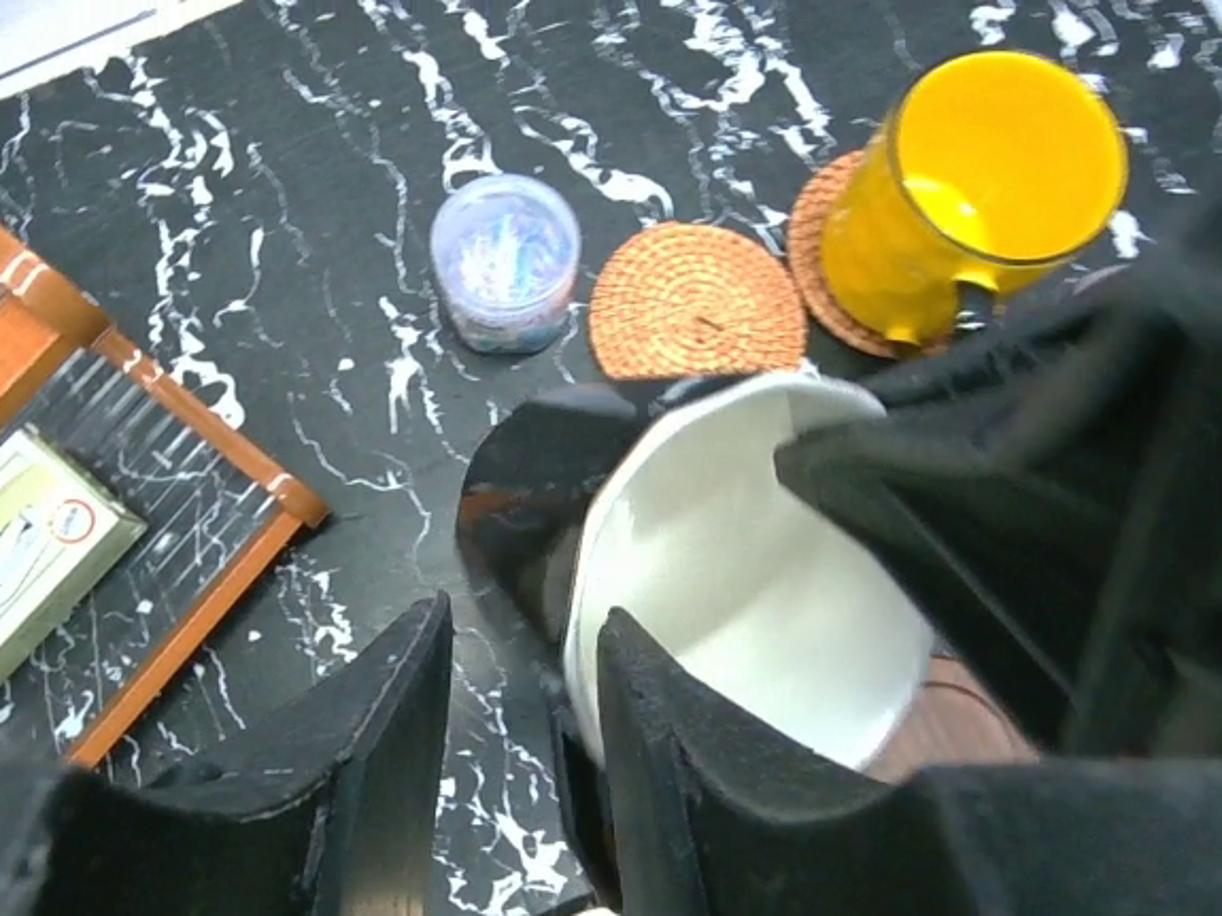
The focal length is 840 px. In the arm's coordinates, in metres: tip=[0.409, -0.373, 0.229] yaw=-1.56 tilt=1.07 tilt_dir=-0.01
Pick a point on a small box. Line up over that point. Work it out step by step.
Small box: at (1, 564)
Where the gripper would land: (502, 659)
Error right in the image ≈ -0.192 m
Error up in the image ≈ 0.032 m
Image right, in the arm's axes = (cos(yaw), sin(yaw)) = (cos(-1.56), sin(-1.56)) = (0.011, -1.000)
Image up, in the arm's axes = (-sin(yaw), cos(yaw)) = (1.000, 0.011)
Move = error right × image right + error up × image up = -0.192 × (0.011, -1.000) + 0.032 × (1.000, 0.011) = (0.030, 0.192) m
Goal = tip + move = (0.409, -0.373) + (0.030, 0.192) = (0.439, -0.181) m
Length of the move = √(0.030² + 0.192²) = 0.194 m
Lined up to begin with (within 0.02 m)? 0.194 ≥ 0.02, so no
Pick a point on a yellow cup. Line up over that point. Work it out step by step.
Yellow cup: at (993, 171)
Where the gripper would land: (502, 659)
Error right in the image ≈ 0.208 m
Error up in the image ≈ 0.209 m
Image right, in the arm's axes = (cos(yaw), sin(yaw)) = (cos(-1.56), sin(-1.56)) = (0.011, -1.000)
Image up, in the arm's axes = (-sin(yaw), cos(yaw)) = (1.000, 0.011)
Move = error right × image right + error up × image up = 0.208 × (0.011, -1.000) + 0.209 × (1.000, 0.011) = (0.211, -0.206) m
Goal = tip + move = (0.409, -0.373) + (0.211, -0.206) = (0.620, -0.579) m
Length of the move = √(0.211² + (-0.206)²) = 0.295 m
Lined up to begin with (within 0.02 m)? 0.295 ≥ 0.02, so no
